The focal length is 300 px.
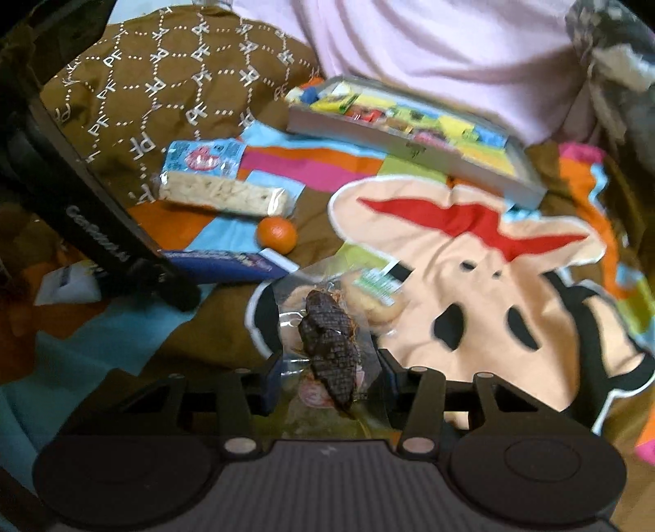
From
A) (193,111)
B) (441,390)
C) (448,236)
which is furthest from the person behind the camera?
(193,111)

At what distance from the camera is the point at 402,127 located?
376 millimetres

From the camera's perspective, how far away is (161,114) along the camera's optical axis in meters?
0.276

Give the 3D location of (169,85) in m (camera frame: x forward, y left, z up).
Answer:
(0.311, 0.224, 0.277)

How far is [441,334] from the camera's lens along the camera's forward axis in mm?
217

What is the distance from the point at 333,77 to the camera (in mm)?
451

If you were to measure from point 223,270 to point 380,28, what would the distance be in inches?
21.95

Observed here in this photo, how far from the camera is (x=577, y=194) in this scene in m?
0.290

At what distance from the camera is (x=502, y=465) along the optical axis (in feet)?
0.145

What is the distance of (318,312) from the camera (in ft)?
0.489

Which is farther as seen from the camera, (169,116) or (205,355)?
(169,116)

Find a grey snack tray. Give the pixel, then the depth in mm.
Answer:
(393, 149), 333 mm

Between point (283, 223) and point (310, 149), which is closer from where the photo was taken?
point (283, 223)

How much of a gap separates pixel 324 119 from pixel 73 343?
34.1 cm

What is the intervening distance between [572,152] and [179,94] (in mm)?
572

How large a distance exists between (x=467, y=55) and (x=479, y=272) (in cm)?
45.2

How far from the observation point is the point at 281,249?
0.816 feet

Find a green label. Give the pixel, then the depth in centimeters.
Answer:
(377,291), 20.5 centimeters

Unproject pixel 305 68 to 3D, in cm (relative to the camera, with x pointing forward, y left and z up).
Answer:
(42.0, 4.1, 36.9)
